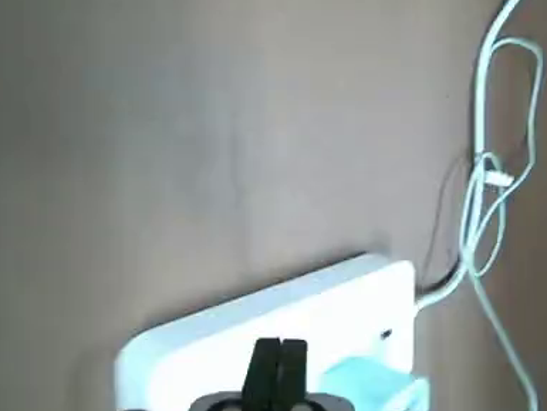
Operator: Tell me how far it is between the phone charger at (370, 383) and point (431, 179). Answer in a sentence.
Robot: A straight line from the phone charger at (370, 383) to point (431, 179) would be 172 millimetres long.
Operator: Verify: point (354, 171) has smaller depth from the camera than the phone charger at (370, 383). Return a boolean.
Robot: False
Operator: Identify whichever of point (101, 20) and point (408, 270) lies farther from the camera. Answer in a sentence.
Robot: Of point (101, 20) and point (408, 270), the one sitting further away is point (408, 270).
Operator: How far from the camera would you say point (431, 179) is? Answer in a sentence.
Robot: The z-distance from the camera to point (431, 179) is 395 millimetres.
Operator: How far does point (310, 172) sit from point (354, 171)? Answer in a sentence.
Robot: The real-world distance between point (354, 171) and point (310, 172) is approximately 39 millimetres.
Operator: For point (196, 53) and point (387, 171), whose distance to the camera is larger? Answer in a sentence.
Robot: Between point (196, 53) and point (387, 171), the one lying at greater depth is point (387, 171).
